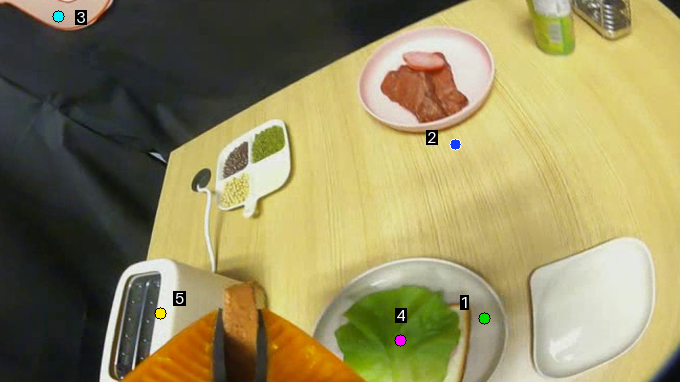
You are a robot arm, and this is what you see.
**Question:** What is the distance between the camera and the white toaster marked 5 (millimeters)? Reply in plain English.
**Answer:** Its depth is about 265 mm.

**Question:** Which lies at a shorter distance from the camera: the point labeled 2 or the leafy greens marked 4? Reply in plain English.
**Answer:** The leafy greens marked 4 is closer to the camera.

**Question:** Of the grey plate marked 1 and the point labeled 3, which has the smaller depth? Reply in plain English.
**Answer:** The grey plate marked 1 is in front.

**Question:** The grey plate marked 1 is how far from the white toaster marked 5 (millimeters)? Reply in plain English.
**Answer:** They're about 300 mm apart.

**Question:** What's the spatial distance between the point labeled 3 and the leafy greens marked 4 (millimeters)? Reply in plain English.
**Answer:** About 918 mm, straight-line.

